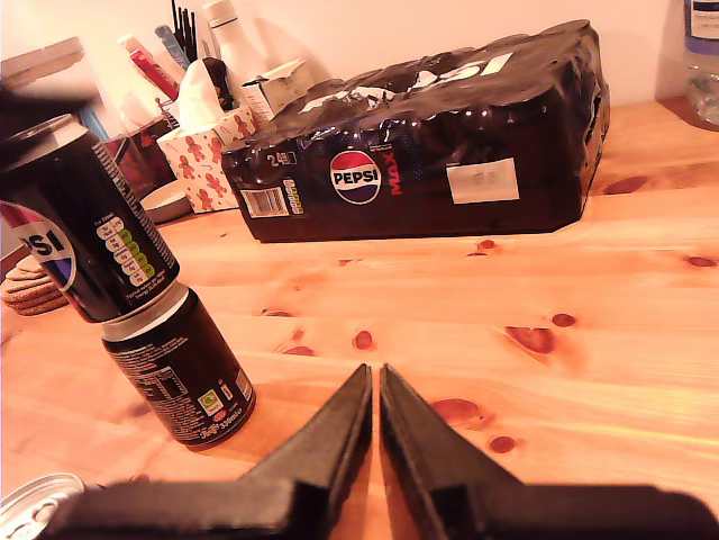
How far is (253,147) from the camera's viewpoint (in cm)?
56.7

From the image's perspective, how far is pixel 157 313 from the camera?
318 mm

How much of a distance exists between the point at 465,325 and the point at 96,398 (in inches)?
13.40

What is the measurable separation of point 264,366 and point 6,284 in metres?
0.510

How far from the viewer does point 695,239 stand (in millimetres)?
383

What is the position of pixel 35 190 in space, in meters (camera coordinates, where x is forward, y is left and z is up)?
(0.264, 0.171, 0.042)

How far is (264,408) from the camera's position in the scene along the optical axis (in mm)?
380

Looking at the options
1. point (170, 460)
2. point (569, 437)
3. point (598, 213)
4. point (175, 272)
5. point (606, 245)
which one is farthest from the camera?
point (598, 213)

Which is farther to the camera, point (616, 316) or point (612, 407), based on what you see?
point (616, 316)

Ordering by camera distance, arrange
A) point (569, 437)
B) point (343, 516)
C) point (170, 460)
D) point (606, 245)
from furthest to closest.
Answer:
point (606, 245) → point (170, 460) → point (569, 437) → point (343, 516)

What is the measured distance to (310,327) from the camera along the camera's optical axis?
450 millimetres

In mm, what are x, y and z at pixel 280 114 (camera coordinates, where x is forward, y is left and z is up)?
(667, 114, 207)

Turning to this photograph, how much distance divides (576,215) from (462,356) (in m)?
0.186

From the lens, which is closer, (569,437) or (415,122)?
(569,437)

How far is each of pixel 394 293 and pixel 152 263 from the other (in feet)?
0.699

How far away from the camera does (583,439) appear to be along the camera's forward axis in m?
0.277

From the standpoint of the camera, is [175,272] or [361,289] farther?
[361,289]

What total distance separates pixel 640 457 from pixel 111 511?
0.272 metres

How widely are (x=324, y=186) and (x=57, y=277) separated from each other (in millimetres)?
295

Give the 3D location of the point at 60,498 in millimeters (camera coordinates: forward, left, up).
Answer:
(198, 119, -88)

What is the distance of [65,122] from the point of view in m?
0.275

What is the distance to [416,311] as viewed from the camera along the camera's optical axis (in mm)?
420

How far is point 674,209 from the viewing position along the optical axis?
0.421 m
